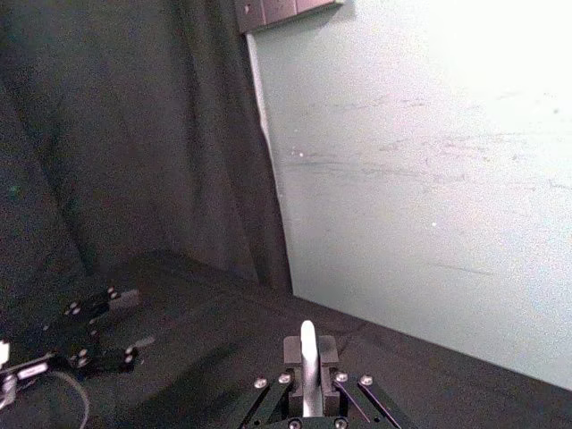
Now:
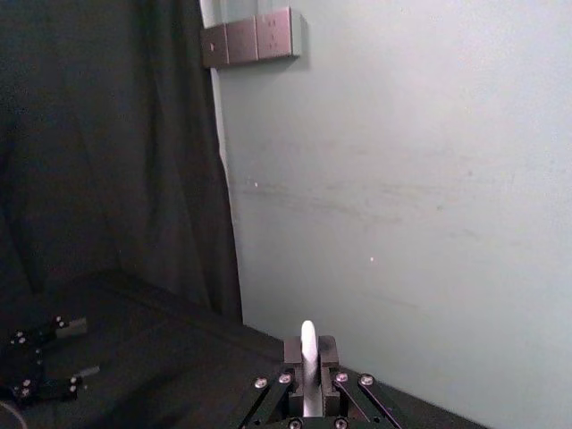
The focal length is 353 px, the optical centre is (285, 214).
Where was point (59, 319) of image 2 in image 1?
[111, 290]
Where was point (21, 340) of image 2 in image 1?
[75, 310]
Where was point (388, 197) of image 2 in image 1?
[451, 153]
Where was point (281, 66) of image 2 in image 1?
[322, 19]
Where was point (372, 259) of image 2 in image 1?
[434, 224]
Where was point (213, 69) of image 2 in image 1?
[249, 34]
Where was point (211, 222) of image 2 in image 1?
[256, 198]
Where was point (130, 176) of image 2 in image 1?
[172, 154]
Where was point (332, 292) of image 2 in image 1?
[390, 264]
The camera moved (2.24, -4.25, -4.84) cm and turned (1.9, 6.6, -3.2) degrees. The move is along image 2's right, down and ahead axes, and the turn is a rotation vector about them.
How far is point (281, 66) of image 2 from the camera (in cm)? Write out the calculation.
Match in image 1: (322, 19)
Lens distortion: small
With the camera's turn undone = (322, 19) rotated by (-1.9, -6.6, 3.2) degrees = (291, 36)
Shift in y = 36 - 66 = -30 px
Pixels from centre = 36 - 214 = -178 px
Depth = (focal length × move down - pixels from centre × move ahead) / shift = (353 × (-4.25) - (-178) × (-4.84)) / (-30) = (-1500.25 - 861.52) / (-30) = -2361.77 / (-30) = 78.7 cm
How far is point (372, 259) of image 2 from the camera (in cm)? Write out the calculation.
Match in image 1: (434, 224)
Lens distortion: small
With the camera's turn undone = (434, 224) rotated by (-1.9, -6.6, 3.2) degrees = (387, 242)
Shift in y = 242 - 259 = -17 px
Pixels from centre = 242 - 214 = 28 px
Depth = (focal length × move down - pixels from centre × move ahead) / shift = (353 × (-4.25) - 28 × (-4.84)) / (-17) = (-1500.25 - (-135.52)) / (-17) = -1364.73 / (-17) = 80.3 cm
